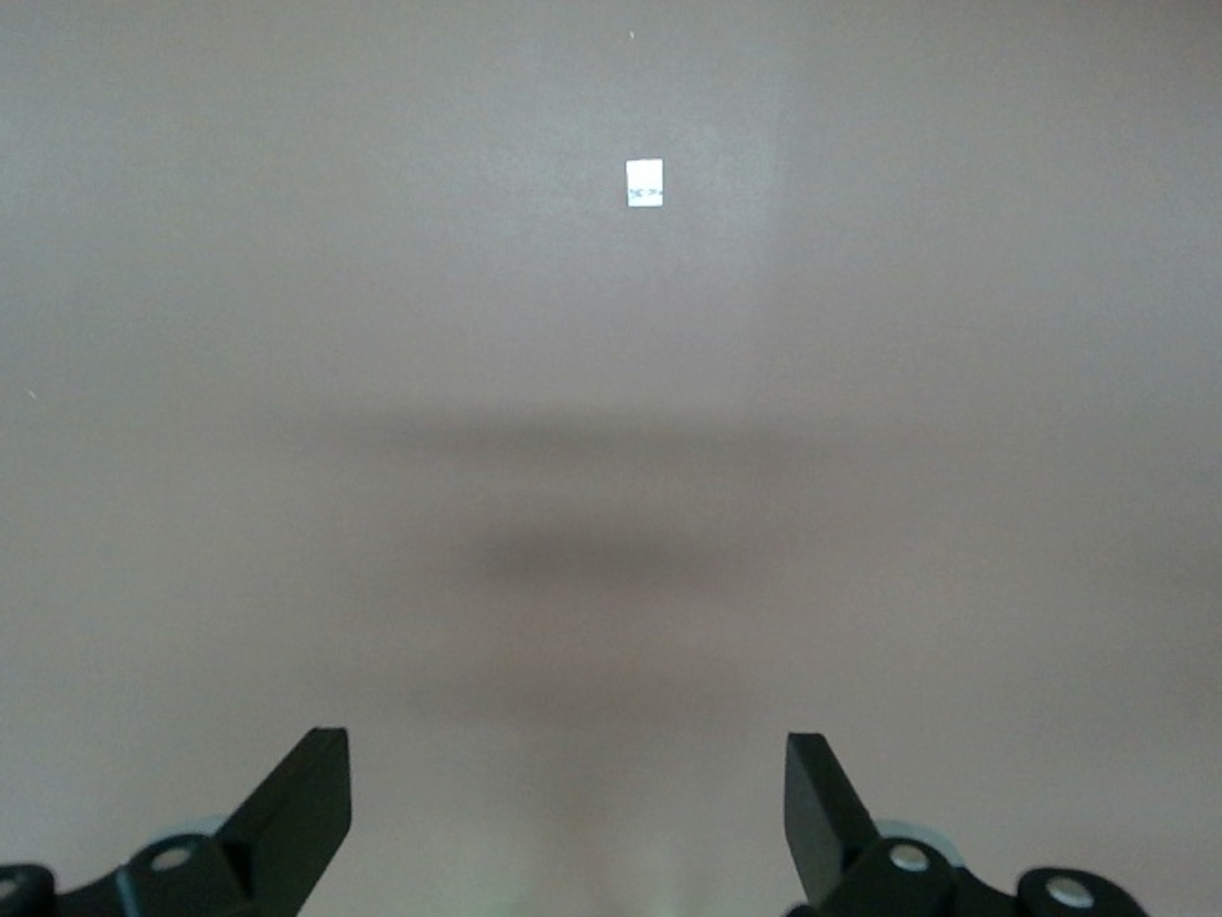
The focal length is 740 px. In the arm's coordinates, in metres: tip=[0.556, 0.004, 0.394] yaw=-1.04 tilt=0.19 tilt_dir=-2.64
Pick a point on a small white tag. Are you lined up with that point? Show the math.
Small white tag: pixel (642, 170)
Where the gripper would land: (605, 404)
Gap right in the picture ≈ 0.031 m
Gap up in the picture ≈ 0.163 m
Picture right, in the arm's axes = (cos(yaw), sin(yaw)) = (cos(-1.04), sin(-1.04)) = (0.506, -0.862)
Picture up, in the arm's axes = (-sin(yaw), cos(yaw)) = (0.862, 0.506)
Move = gap right × picture right + gap up × picture up = 0.031 × (0.506, -0.862) + 0.163 × (0.862, 0.506) = (0.156, 0.056) m
Target = tip + move = (0.556, 0.004) + (0.156, 0.056) = (0.712, 0.060) m
Distance to move = √(0.156² + 0.056²) = 0.166 m
Lined up (within 0.02 m)? 0.166 ≥ 0.02, so no
